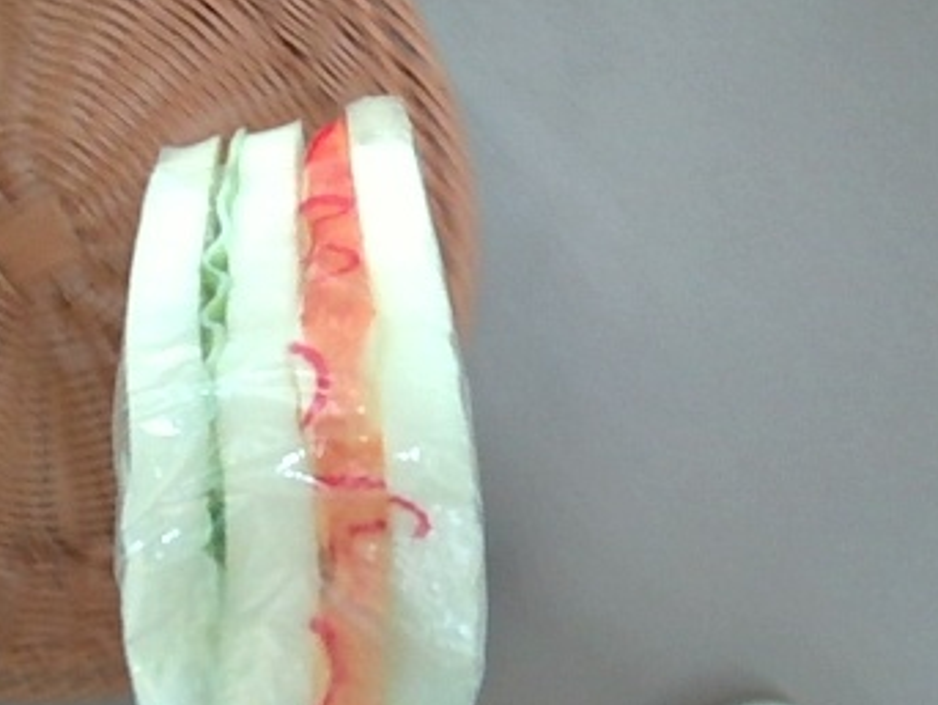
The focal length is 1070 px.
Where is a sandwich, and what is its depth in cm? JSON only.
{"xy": [305, 533], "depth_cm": 14.5}
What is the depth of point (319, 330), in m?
0.16
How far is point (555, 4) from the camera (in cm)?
36.5
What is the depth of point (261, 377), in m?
0.16
